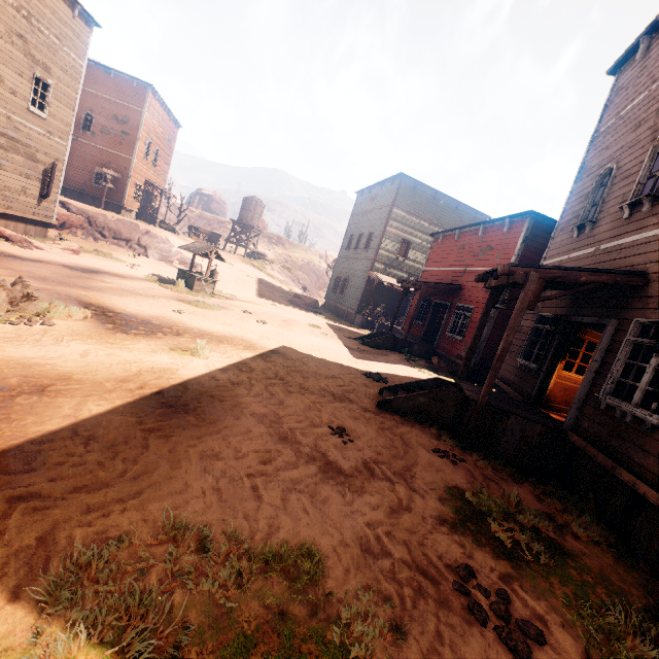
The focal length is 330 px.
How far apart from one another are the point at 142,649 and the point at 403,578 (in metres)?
2.10

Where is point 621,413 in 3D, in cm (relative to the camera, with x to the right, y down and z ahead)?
(478, 137, 539)

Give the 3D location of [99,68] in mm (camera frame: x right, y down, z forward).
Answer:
(-18836, -21364, 26969)

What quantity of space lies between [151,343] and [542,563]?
728 centimetres

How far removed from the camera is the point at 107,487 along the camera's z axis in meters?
3.00

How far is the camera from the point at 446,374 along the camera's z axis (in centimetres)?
1320

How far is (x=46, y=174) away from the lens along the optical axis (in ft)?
54.5

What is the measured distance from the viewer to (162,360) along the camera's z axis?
6.13 m

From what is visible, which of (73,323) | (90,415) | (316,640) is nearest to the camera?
(316,640)

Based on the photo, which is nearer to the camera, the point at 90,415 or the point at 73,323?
the point at 90,415

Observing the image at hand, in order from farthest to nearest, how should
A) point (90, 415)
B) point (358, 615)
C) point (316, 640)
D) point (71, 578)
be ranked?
point (90, 415), point (358, 615), point (316, 640), point (71, 578)

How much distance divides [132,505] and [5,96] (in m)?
19.7

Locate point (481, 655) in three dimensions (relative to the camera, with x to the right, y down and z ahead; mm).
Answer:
(1159, 2486, 2514)

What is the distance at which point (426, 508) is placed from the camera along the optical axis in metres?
4.19

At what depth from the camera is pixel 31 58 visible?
47.0 ft

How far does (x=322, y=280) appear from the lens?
5075cm

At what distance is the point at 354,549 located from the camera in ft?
10.3

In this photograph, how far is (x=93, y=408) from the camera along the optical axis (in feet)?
13.3

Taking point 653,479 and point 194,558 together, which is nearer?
point 194,558

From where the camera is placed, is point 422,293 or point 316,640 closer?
point 316,640

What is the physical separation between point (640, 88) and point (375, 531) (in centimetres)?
1214

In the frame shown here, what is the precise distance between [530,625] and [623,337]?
534cm

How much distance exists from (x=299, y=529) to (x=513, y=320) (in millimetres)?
5321
